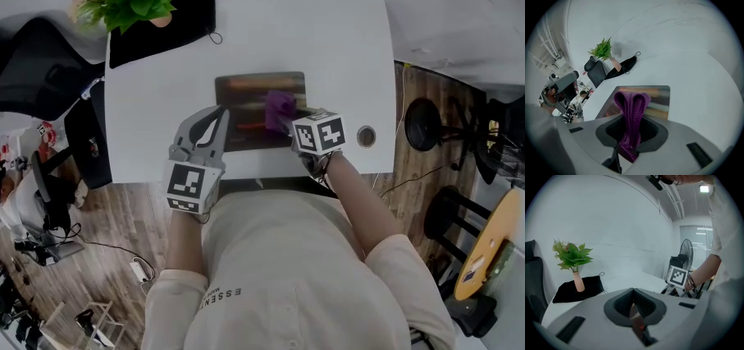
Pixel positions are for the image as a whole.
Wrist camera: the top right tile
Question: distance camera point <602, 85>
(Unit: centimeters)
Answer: Maybe 43.1cm.

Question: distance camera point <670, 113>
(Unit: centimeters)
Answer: Maybe 9.1cm.

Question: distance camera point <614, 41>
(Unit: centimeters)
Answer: Maybe 36.0cm.

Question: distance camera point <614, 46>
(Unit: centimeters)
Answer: Maybe 40.3cm.

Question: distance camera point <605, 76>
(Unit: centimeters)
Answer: Maybe 73.9cm.

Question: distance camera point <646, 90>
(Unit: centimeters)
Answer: Maybe 16.1cm.

